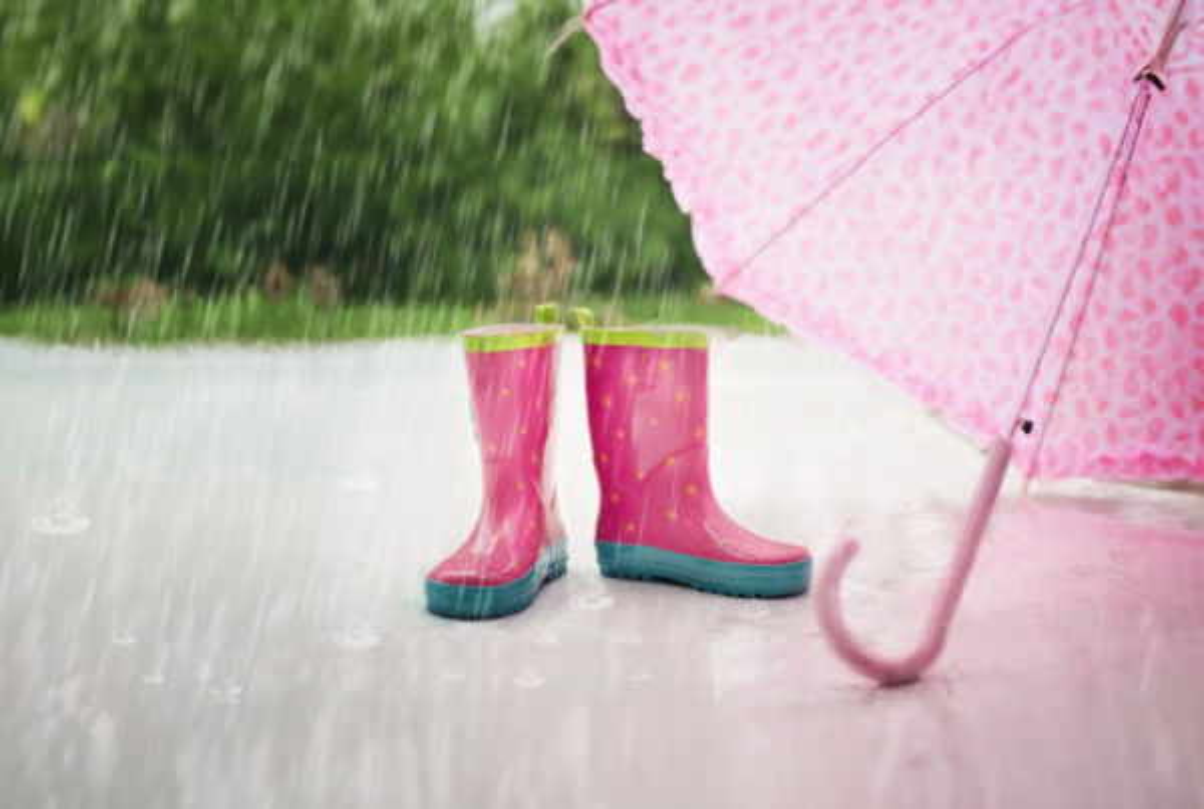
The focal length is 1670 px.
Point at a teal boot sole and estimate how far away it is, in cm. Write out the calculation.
Position in the image: (703, 571)
Edges: (598, 559), (809, 585)
Apparent size = sqrt((809 - 598)^2 + (585 - 559)^2) = 213 px
Actual size ≈ 16.5 cm
Distance from the camera = focal length * actual size / apparent size = 1670 * 16.5 / 213 = 129.4 cm
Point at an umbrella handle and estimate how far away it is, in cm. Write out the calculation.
Position in the image: (940, 601)
Edges: (849, 665), (1012, 444)
Apparent size = sqrt((1012 - 849)^2 + (665 - 444)^2) = 275 px
Actual size ≈ 17.9 cm
Distance from the camera = focal length * actual size / apparent size = 1670 * 17.9 / 275 = 108.7 cm
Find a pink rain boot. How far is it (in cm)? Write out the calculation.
Position in the image: (510, 474)
Edges: (494, 615), (538, 310)
Apparent size = sqrt((538 - 494)^2 + (615 - 310)^2) = 308 px
Actual size ≈ 23.2 cm
Distance from the camera = focal length * actual size / apparent size = 1670 * 23.2 / 308 = 125.8 cm
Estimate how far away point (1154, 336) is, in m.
1.225
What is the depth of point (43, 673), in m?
1.145
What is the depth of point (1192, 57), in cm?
115.8
